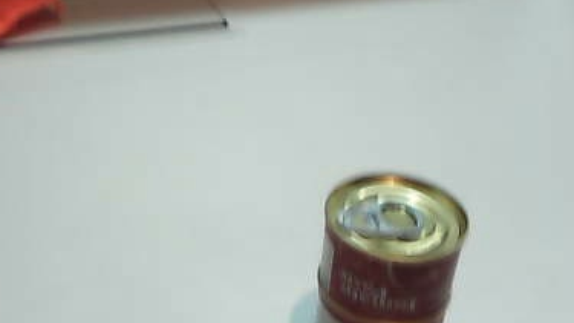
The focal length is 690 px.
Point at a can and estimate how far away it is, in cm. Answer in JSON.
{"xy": [395, 227], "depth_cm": 26.3}
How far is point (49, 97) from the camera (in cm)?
51.2
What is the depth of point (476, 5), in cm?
67.1
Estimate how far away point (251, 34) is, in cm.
61.2
